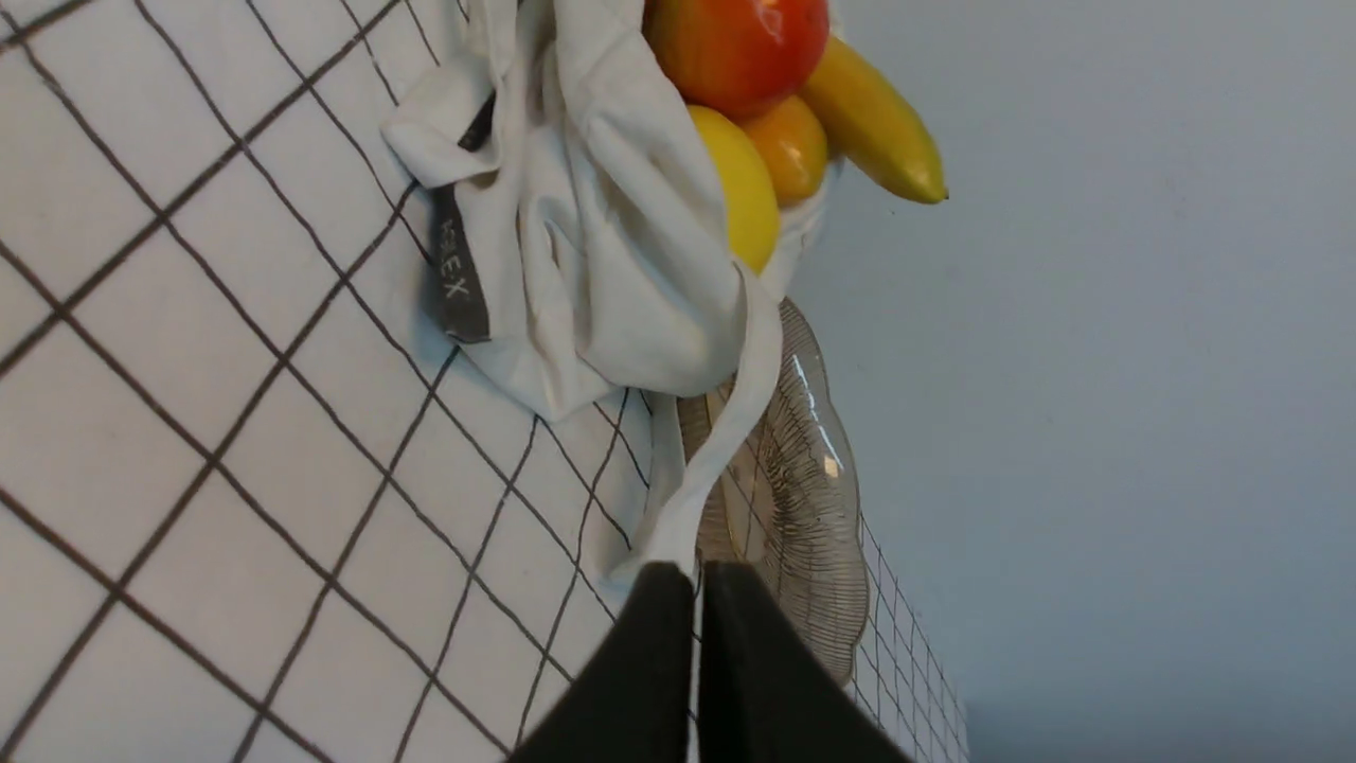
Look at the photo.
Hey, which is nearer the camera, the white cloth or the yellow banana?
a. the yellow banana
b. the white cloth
b.
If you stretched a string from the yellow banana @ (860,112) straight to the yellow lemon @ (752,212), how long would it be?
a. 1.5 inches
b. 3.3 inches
b.
